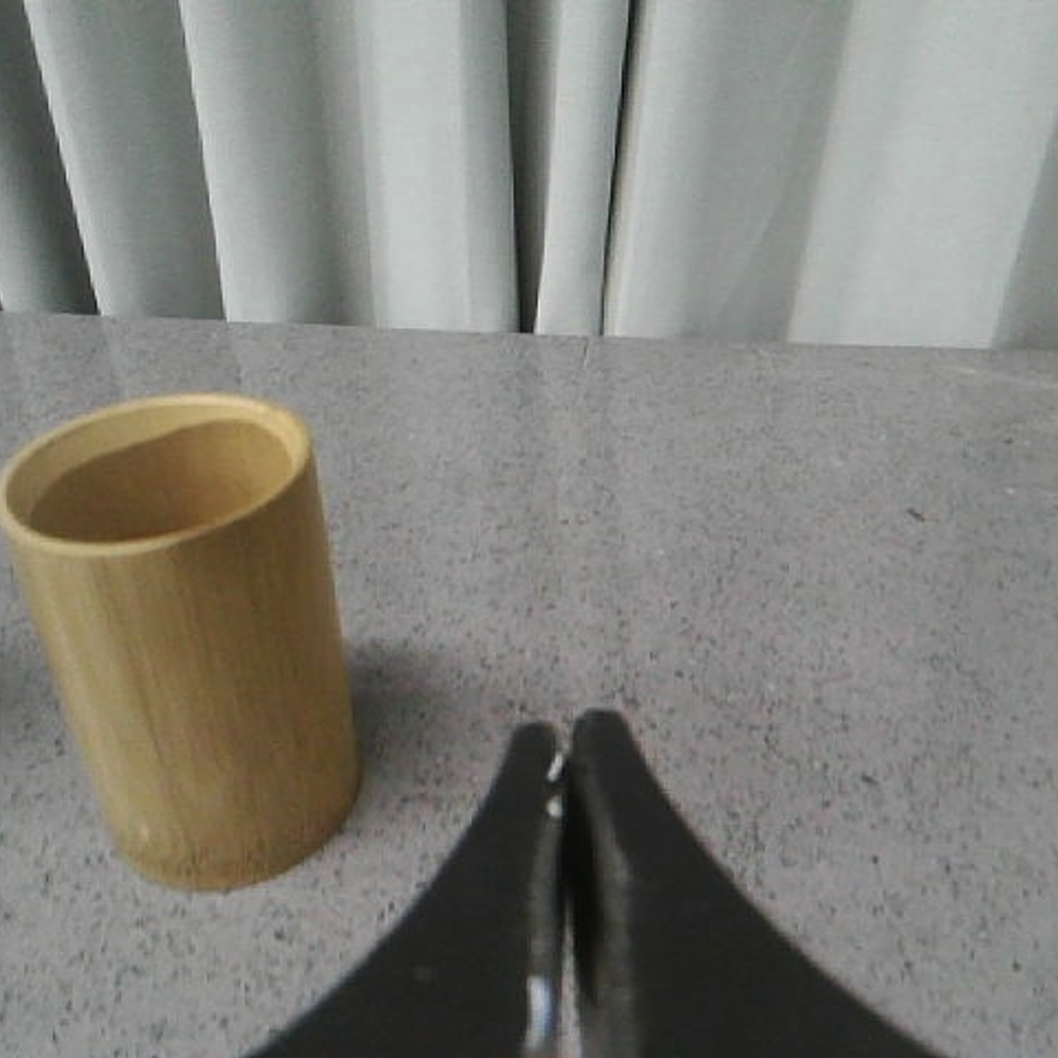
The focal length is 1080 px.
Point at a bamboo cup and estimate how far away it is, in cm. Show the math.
Pixel: (150, 501)
Endpoints: (126, 403), (290, 865)
Size in the image = sqrt((290 - 126)**2 + (865 - 403)**2) = 490 px
Physical size ~ 14.6 cm
Distance = focal length * physical size / size in the image = 1080 * 14.6 / 490 = 32.2 cm
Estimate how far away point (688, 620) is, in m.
0.437
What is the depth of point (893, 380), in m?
0.616
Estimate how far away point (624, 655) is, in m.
0.419
